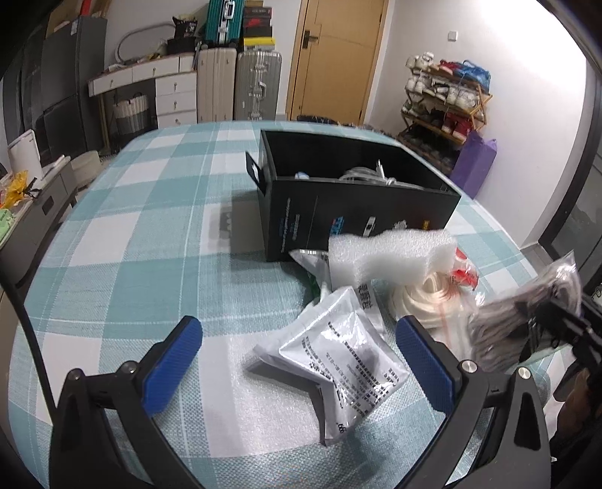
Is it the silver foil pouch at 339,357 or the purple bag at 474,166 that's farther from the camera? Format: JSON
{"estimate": "purple bag"}
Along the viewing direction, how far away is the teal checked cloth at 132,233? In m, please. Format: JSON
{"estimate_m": 0.183}
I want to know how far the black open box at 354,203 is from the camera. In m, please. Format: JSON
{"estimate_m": 0.159}
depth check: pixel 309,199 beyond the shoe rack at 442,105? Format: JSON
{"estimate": false}
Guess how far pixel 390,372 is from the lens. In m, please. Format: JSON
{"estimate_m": 0.118}
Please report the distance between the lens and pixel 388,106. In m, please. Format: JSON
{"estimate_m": 1.986}
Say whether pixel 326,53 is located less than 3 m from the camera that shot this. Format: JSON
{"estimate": true}
